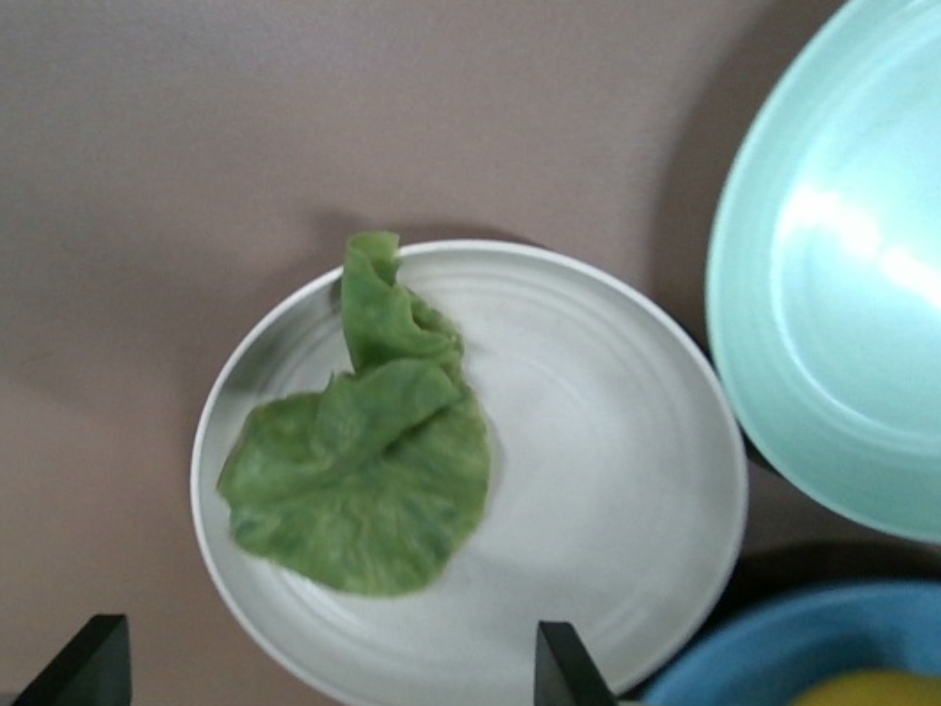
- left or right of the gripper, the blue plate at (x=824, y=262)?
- right
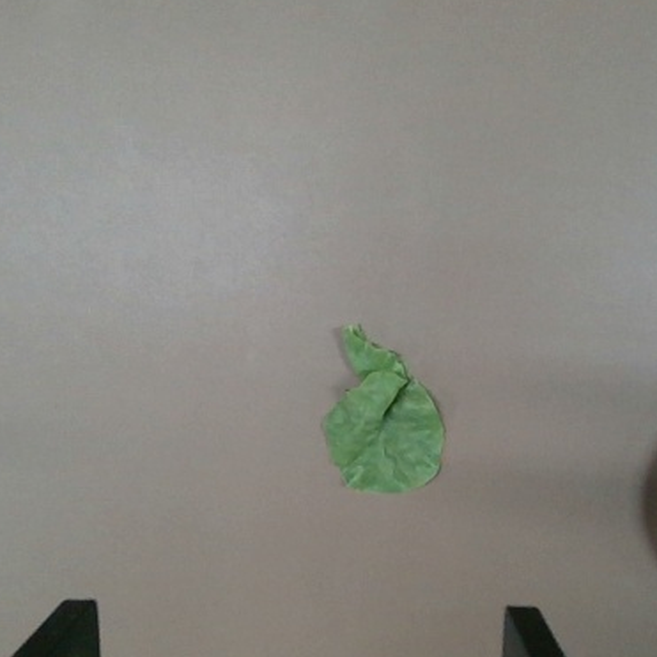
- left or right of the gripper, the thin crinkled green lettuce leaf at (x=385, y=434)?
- right
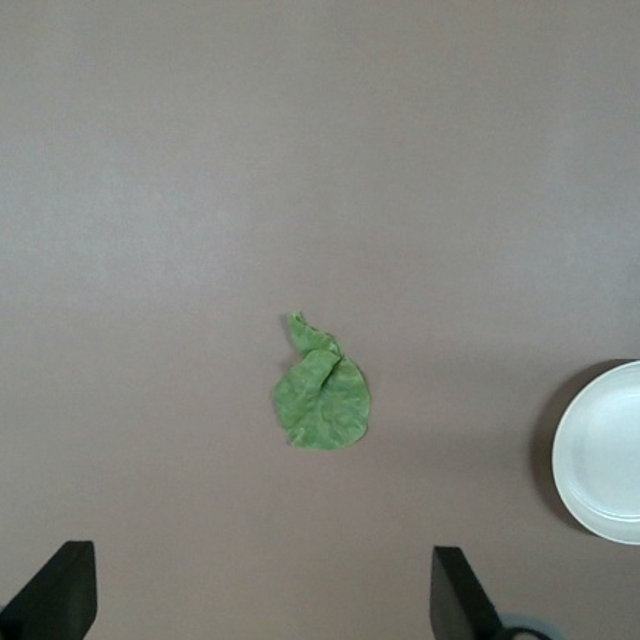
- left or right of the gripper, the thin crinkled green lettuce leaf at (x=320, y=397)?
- right
